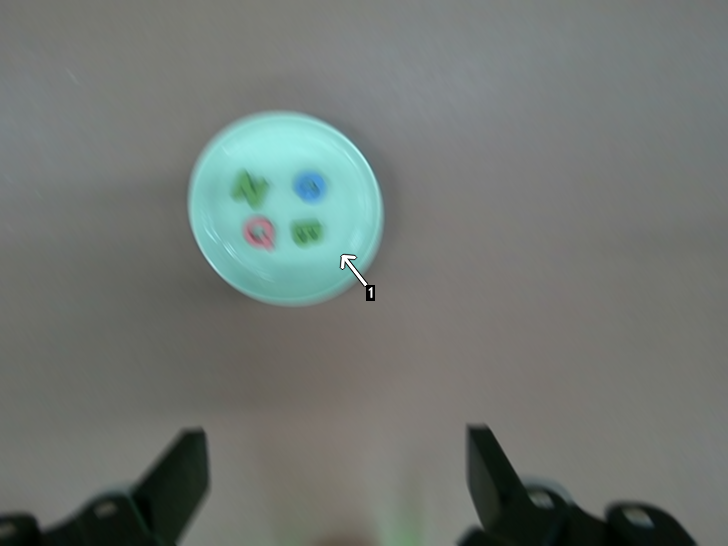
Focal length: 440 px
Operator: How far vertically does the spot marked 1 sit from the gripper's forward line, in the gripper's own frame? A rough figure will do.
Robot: up by 42 millimetres
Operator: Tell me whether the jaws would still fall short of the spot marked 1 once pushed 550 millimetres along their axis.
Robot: nope
